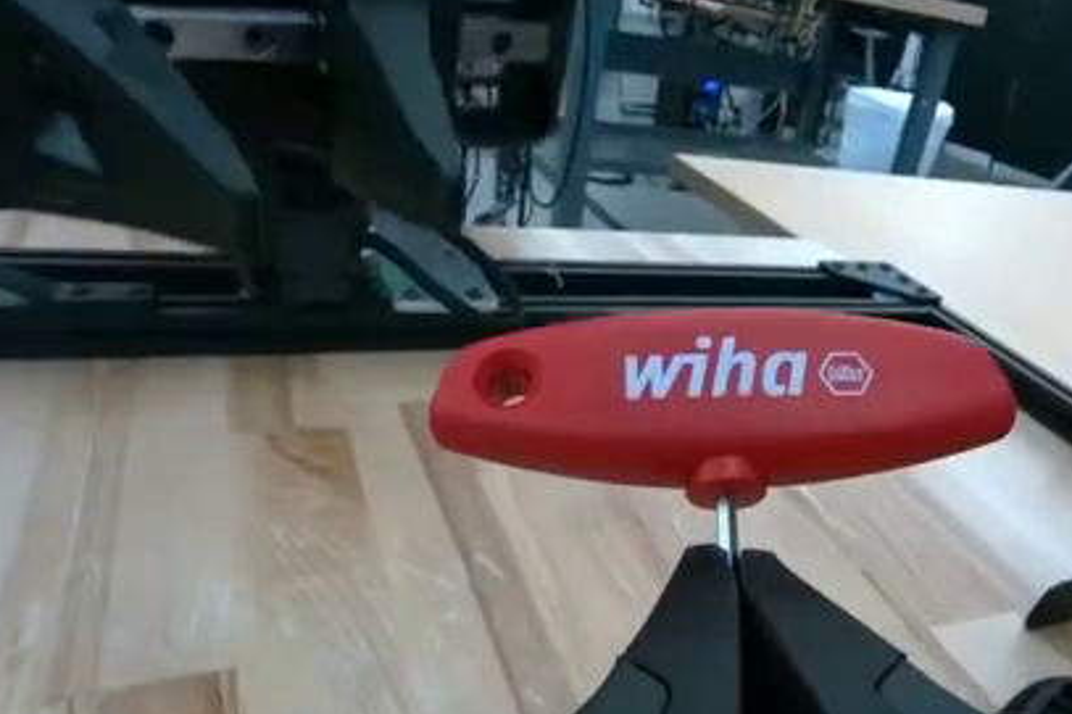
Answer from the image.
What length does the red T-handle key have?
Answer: close to 0.08 metres
